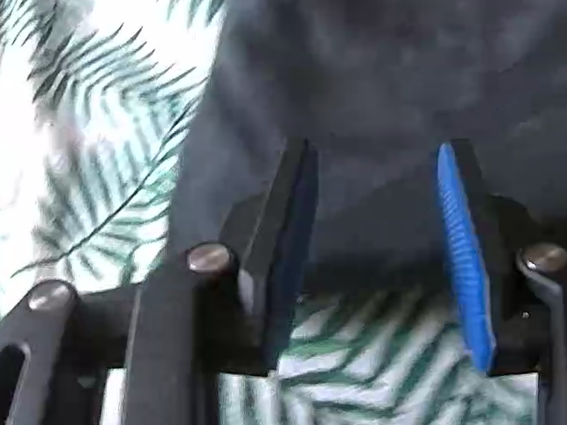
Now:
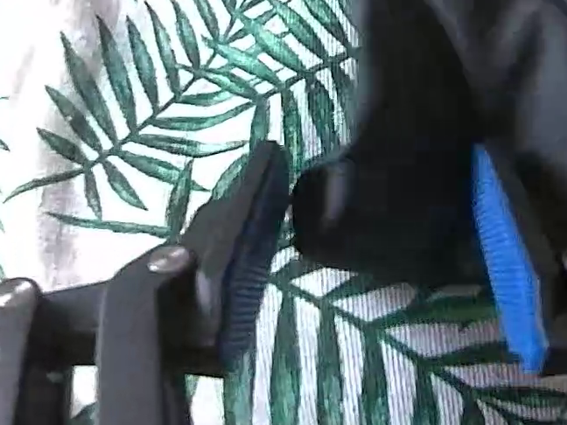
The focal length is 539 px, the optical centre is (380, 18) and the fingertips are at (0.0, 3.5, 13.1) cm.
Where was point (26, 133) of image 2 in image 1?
[22, 232]
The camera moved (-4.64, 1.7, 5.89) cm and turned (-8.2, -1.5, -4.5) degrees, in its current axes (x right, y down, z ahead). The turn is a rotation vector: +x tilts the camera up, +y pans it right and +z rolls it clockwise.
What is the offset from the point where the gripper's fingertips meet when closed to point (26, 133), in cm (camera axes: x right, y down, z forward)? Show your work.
Same point in image 1: (22, 232)
Lens distortion: too large to triangulate
Depth by eye: about 14.2 cm
Right of the camera: about -11.3 cm
Down from the camera: about 3.7 cm
From the fingertips = (right, down, depth) - fingertips = (-11.3, 3.7, 14.2) - (0.0, 3.5, 13.1) = (-11.3, 0.2, 1.1) cm
Between the fingers? no
